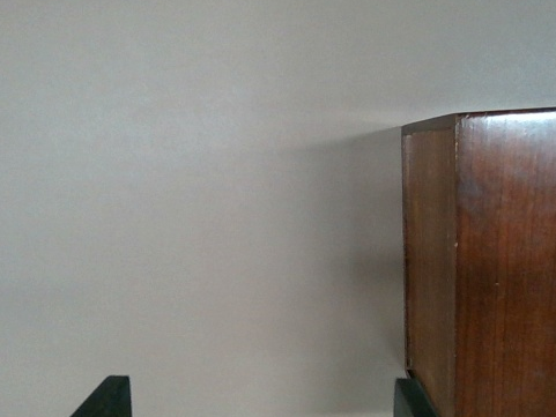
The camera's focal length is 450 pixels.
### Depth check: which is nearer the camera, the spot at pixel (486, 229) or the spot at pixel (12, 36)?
The spot at pixel (486, 229) is closer.

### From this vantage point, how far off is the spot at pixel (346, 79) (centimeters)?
Close to 58.3 cm.

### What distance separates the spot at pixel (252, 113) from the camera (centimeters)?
59.5 cm or so.

